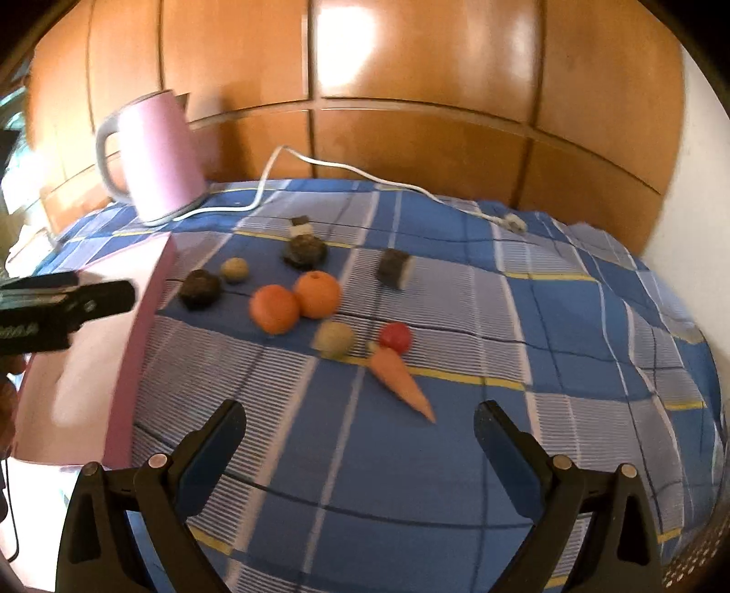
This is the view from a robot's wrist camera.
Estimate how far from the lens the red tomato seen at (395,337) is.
20.1 cm
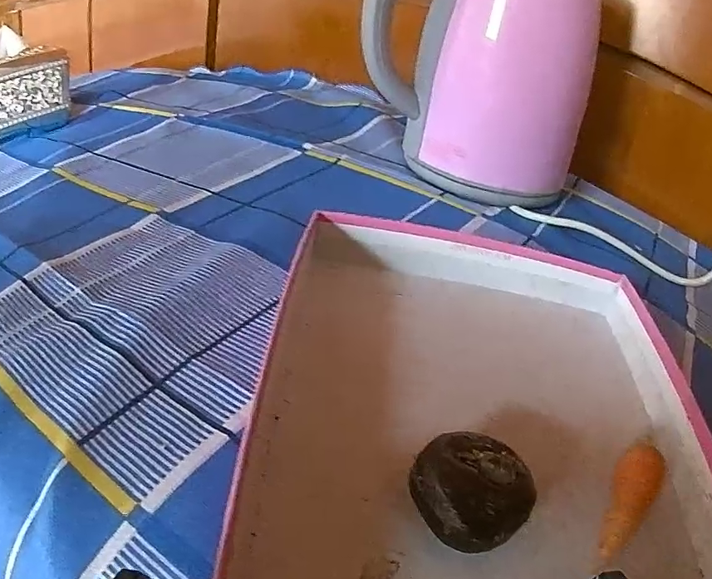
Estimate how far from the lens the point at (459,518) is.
14.3 cm
